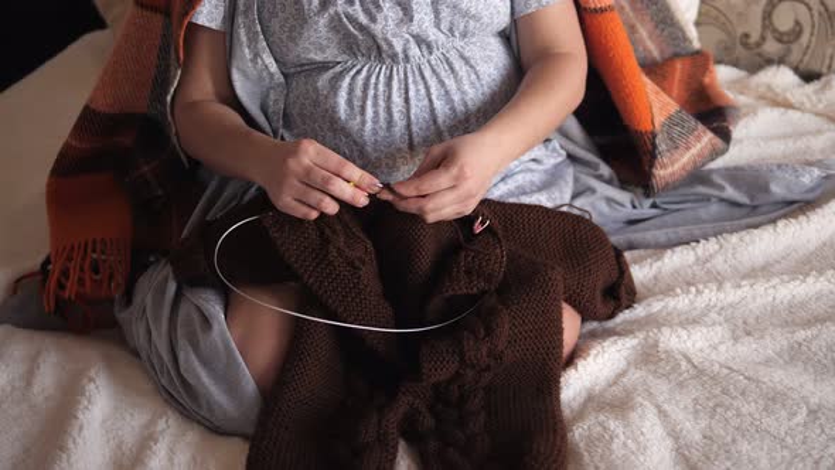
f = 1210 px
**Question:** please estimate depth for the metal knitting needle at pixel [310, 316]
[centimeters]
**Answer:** 149.4 cm

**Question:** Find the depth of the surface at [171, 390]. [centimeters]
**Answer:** 151.7 cm

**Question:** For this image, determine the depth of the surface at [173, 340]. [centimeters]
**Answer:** 154.0 cm

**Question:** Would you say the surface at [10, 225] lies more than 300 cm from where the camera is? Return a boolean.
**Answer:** false

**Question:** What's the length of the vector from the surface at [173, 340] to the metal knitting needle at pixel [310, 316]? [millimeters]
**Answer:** 188 mm

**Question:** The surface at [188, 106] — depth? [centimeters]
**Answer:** 167.8 cm

